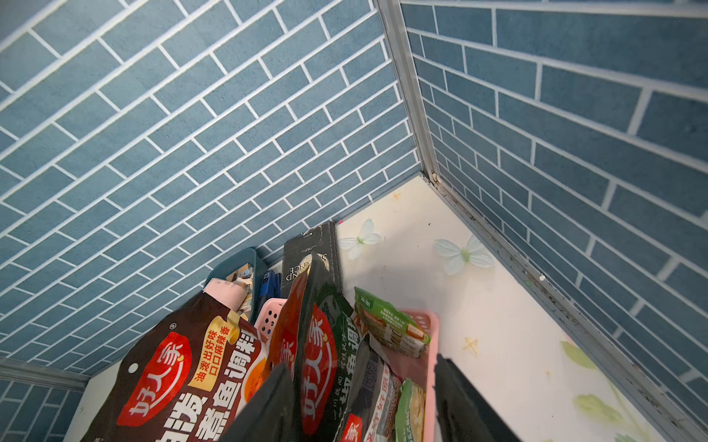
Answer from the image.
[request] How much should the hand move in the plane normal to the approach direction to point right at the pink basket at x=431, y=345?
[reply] 10 centimetres to the right; 19 centimetres down.
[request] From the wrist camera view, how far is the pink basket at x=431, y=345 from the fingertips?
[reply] 27 centimetres.
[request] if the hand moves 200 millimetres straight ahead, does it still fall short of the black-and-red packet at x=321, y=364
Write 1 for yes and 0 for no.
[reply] 0
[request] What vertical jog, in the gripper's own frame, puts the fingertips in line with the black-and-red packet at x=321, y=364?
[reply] 13 centimetres down.
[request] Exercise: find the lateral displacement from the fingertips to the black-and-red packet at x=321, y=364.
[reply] 4 centimetres to the left.
